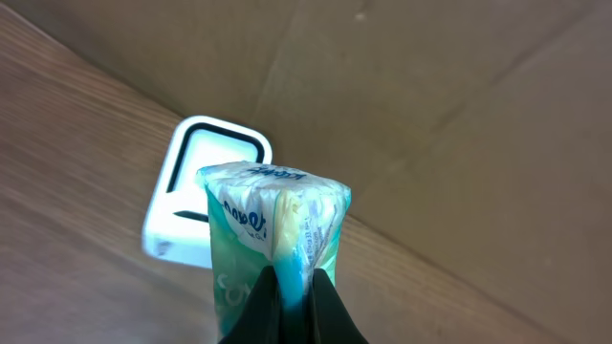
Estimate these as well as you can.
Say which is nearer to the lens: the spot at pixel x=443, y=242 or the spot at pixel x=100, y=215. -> spot at pixel x=100, y=215
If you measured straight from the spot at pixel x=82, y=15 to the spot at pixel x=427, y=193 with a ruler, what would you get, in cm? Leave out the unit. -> 41.1
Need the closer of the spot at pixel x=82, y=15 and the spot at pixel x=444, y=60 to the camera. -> spot at pixel x=444, y=60
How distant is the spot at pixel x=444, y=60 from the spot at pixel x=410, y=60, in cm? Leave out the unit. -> 2.2
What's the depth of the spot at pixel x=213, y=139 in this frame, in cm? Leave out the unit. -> 28.1
